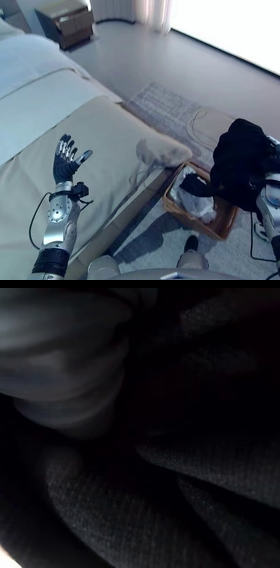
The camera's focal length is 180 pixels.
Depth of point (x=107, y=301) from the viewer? 57 mm.
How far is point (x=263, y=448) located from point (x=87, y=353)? 64 mm.
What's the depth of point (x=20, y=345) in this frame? 53 mm.
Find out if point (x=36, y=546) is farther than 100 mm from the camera No.
